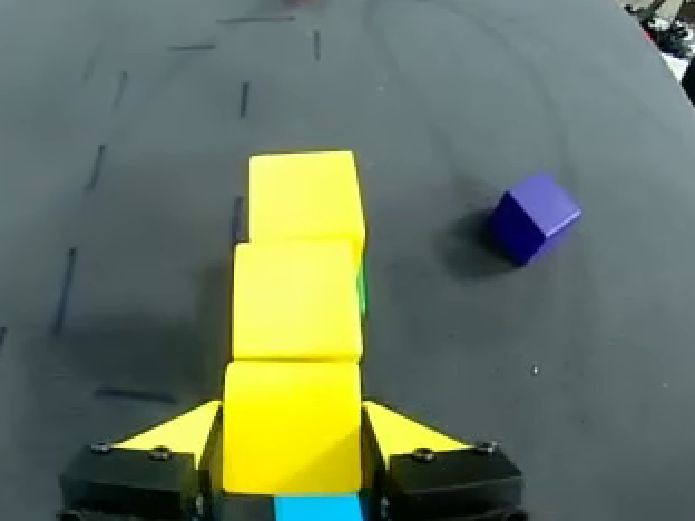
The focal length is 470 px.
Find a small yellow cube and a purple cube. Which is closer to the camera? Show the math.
Small yellow cube: pixel (301, 192), depth: about 13.0 cm
Purple cube: pixel (533, 214), depth: about 19.7 cm
Compare the depths: 13.0 < 19.7
Closer: small yellow cube
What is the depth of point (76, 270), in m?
0.22
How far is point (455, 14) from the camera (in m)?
0.34
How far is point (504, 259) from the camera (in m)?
0.22
